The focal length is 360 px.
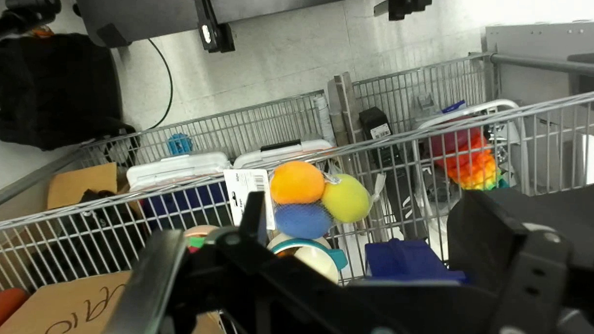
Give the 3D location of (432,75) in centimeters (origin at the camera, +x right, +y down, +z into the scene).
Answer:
(44.4, -29.9, 116.4)

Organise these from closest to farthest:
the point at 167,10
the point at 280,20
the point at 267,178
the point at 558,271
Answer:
the point at 558,271, the point at 167,10, the point at 267,178, the point at 280,20

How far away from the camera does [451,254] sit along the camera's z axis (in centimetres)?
55.9

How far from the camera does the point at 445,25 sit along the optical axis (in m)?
1.15

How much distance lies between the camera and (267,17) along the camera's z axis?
113.9 centimetres

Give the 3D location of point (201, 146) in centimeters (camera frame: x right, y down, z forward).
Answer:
(-33.6, -7.3, 125.2)

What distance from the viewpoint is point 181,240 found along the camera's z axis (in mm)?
113

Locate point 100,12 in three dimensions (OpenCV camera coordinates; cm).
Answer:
(-25.0, -19.7, 45.7)

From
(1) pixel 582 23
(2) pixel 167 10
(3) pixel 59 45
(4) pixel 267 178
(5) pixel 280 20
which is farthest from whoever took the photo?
(5) pixel 280 20

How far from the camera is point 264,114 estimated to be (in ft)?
3.98

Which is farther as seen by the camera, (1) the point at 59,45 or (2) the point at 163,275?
(1) the point at 59,45

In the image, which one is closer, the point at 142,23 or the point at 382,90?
the point at 142,23

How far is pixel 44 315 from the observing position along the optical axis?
552 millimetres

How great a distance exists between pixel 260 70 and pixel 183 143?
358 mm

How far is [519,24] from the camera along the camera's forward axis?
0.96 m

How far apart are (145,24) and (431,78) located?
3.121ft

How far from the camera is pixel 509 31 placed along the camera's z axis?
1009 mm

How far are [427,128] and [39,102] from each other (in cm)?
86.5

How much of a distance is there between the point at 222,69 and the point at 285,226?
0.81 m

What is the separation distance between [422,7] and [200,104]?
3.077 ft

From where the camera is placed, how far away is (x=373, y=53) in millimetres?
1176

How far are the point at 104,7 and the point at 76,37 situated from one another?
645 mm

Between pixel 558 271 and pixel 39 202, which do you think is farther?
pixel 39 202
